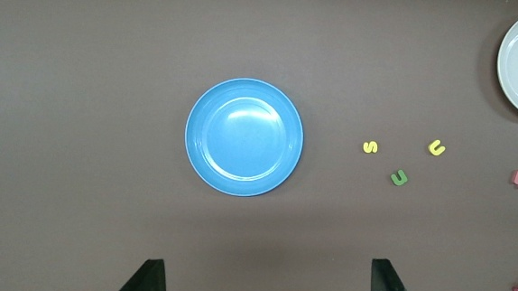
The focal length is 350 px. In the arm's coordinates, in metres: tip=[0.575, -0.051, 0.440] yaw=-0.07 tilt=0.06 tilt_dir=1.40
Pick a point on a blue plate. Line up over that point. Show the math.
Blue plate: pixel (244, 132)
Where the gripper would land: (284, 164)
Error right in the image ≈ -0.068 m
Error up in the image ≈ 0.055 m
Image right, in the arm's axes = (cos(yaw), sin(yaw)) = (cos(-0.07), sin(-0.07)) = (0.998, -0.070)
Image up, in the arm's axes = (-sin(yaw), cos(yaw)) = (0.070, 0.998)
Move = error right × image right + error up × image up = -0.068 × (0.998, -0.070) + 0.055 × (0.070, 0.998) = (-0.064, 0.060) m
New position = tip + move = (0.575, -0.051) + (-0.064, 0.060) = (0.511, 0.009) m
Distance to move = √((-0.064)² + 0.060²) = 0.088 m
Lined up to begin with (within 0.02 m)? 0.088 ≥ 0.02, so no
